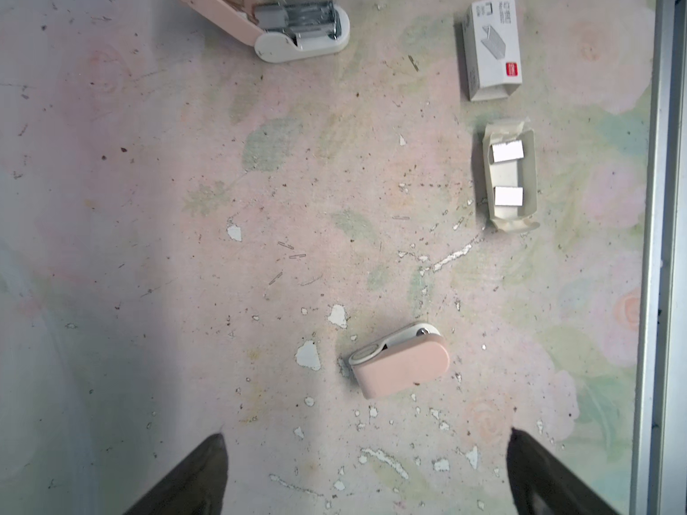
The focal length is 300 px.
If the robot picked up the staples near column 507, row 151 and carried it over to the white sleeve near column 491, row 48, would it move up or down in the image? up
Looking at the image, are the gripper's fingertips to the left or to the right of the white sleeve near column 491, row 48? left
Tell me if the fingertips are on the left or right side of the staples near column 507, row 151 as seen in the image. left
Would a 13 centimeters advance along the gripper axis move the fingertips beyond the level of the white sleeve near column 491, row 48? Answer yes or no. no
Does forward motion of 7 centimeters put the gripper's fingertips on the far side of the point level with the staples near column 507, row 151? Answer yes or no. no
